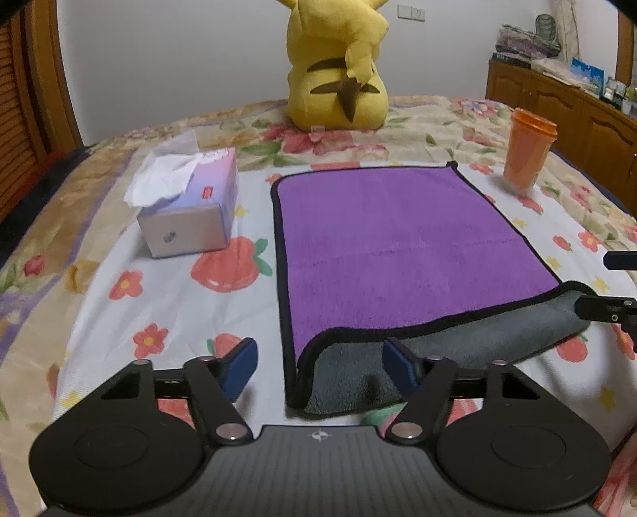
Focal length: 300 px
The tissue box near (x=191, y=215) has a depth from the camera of 26 centimetres.
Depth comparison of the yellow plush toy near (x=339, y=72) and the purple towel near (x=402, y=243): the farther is the yellow plush toy.
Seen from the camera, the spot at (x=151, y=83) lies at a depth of 115 centimetres.
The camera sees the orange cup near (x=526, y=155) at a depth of 35 centimetres.
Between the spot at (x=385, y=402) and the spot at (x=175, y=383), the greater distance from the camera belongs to the spot at (x=385, y=402).
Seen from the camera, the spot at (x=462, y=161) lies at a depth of 52 centimetres.
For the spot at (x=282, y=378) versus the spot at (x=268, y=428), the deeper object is the spot at (x=282, y=378).
